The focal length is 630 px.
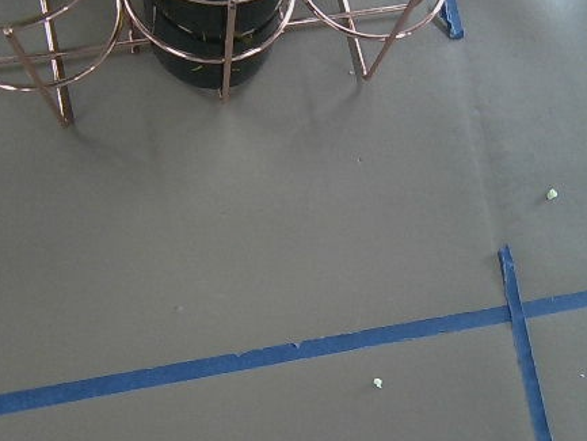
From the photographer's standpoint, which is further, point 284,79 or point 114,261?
point 284,79

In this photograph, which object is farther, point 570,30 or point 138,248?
point 570,30

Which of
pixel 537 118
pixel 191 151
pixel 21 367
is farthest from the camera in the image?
pixel 537 118

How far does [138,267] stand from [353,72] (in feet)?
0.568

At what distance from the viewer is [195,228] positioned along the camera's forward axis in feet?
1.164

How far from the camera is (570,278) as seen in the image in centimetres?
38.5

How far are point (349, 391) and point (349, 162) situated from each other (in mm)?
132

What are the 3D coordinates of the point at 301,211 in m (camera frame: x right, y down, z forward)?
(0.005, -0.006, 0.366)

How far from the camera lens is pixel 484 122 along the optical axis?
395 mm

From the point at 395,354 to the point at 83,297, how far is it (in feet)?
0.570

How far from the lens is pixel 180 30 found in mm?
310

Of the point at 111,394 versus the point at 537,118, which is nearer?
the point at 111,394

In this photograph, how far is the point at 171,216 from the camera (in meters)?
0.354

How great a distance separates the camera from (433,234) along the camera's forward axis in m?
0.376

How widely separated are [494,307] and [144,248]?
20.6 centimetres

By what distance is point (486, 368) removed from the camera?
1.201ft

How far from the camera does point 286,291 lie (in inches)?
14.03

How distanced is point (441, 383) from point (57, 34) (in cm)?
29.6

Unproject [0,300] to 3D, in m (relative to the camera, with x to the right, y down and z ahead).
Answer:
(-0.151, 0.041, 0.332)

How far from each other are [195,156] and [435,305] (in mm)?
164

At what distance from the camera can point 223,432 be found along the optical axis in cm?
33.7

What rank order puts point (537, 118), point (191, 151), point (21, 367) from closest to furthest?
point (21, 367)
point (191, 151)
point (537, 118)

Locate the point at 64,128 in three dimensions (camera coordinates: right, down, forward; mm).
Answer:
(-127, -51, 353)
